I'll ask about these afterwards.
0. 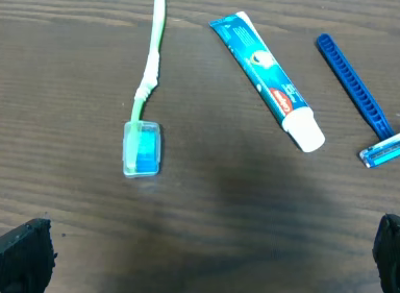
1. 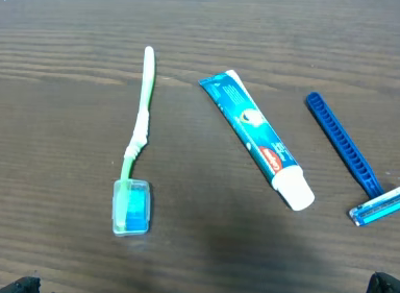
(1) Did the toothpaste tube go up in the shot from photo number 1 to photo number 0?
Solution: yes
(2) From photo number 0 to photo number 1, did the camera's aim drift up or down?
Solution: up
